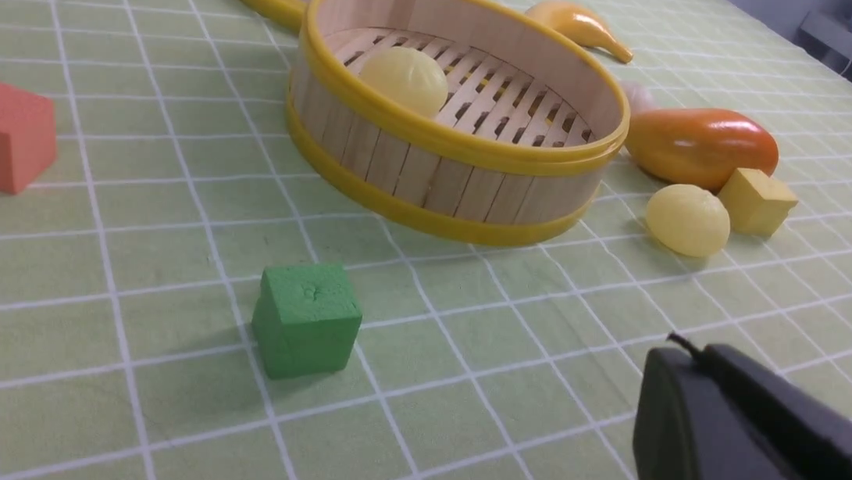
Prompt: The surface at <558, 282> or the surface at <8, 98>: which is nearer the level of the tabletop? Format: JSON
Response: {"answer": "surface at <558, 282>"}

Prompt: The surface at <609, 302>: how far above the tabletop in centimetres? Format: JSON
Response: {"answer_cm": 0.0}

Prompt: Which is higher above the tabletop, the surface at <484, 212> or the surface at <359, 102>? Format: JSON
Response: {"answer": "surface at <359, 102>"}

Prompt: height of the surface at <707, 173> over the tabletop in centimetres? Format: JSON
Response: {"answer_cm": 2.3}

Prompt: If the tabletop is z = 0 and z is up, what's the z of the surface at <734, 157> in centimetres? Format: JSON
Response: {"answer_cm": 3.8}

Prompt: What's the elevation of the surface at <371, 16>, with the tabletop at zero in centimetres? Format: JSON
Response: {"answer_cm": 3.8}

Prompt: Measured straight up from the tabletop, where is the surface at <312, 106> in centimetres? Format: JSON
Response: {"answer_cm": 3.1}

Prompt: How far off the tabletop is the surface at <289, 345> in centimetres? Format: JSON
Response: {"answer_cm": 2.0}

